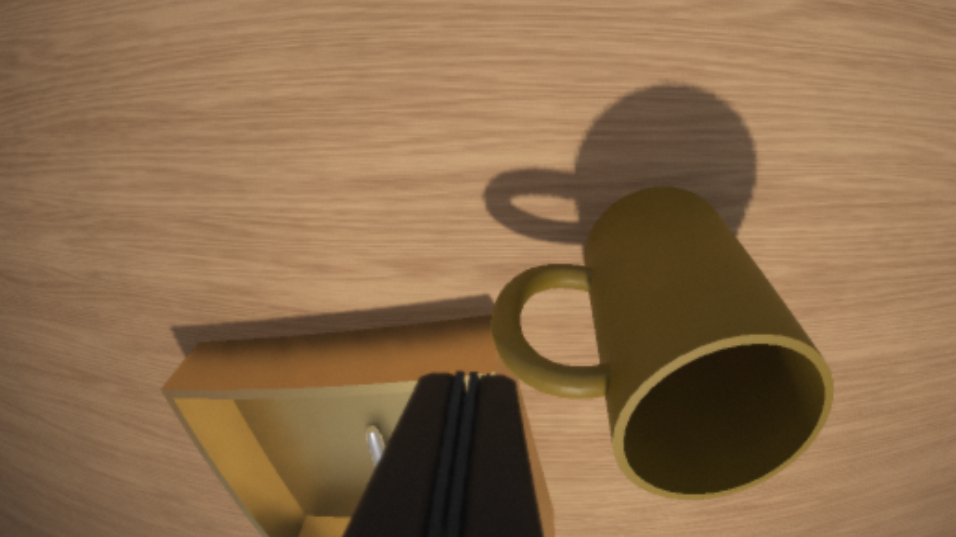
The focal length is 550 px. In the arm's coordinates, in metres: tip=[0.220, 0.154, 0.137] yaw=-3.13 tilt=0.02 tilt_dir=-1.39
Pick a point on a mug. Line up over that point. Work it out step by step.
Mug: at (667, 320)
Spot straight below the gripper: (512, 132)
Gap right in the picture ~ 0.046 m
Gap up in the picture ~ -0.029 m
Picture right, in the arm's axes = (cos(yaw), sin(yaw)) = (cos(-3.13), sin(-3.13)) = (-1.000, -0.012)
Picture up, in the arm's axes = (-sin(yaw), cos(yaw)) = (0.012, -1.000)
Move = gap right * picture right + gap up * picture up = 0.046 * (-1.000, -0.012) + (-0.029) * (0.012, -1.000) = (-0.046, 0.028) m
Goal = tip + move = (0.220, 0.154) + (-0.046, 0.028) = (0.174, 0.182) m
Length of the move = sqrt((-0.046)**2 + 0.028**2) = 0.054 m
Lined up before the move (within 0.02 m)? 0.054 >= 0.02, so no
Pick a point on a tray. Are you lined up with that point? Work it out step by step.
Tray: at (320, 441)
Spot straight below the gripper: (512, 132)
Gap right in the picture ~ -0.118 m
Gap up in the picture ~ -0.182 m
Picture right, in the arm's axes = (cos(yaw), sin(yaw)) = (cos(-3.13), sin(-3.13)) = (-1.000, -0.012)
Picture up, in the arm's axes = (-sin(yaw), cos(yaw)) = (0.012, -1.000)
Move = gap right * picture right + gap up * picture up = -0.118 * (-1.000, -0.012) + (-0.182) * (0.012, -1.000) = (0.116, 0.183) m
Goal = tip + move = (0.220, 0.154) + (0.116, 0.183) = (0.336, 0.337) m
Length of the move = sqrt(0.116**2 + 0.183**2) = 0.217 m
Lined up (within 0.02 m)? 0.217 >= 0.02, so no
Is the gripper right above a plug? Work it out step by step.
Plug: at (374, 443)
Spot straight below the gripper: (512, 132)
Gap right in the picture ~ -0.080 m
Gap up in the picture ~ -0.168 m
Picture right, in the arm's axes = (cos(yaw), sin(yaw)) = (cos(-3.13), sin(-3.13)) = (-1.000, -0.012)
Picture up, in the arm's axes = (-sin(yaw), cos(yaw)) = (0.012, -1.000)
Move = gap right * picture right + gap up * picture up = -0.080 * (-1.000, -0.012) + (-0.168) * (0.012, -1.000) = (0.078, 0.169) m
Goal = tip + move = (0.220, 0.154) + (0.078, 0.169) = (0.298, 0.323) m
Length of the move = sqrt(0.078**2 + 0.169**2) = 0.186 m
Lined up (within 0.02 m)? 0.186 >= 0.02, so no
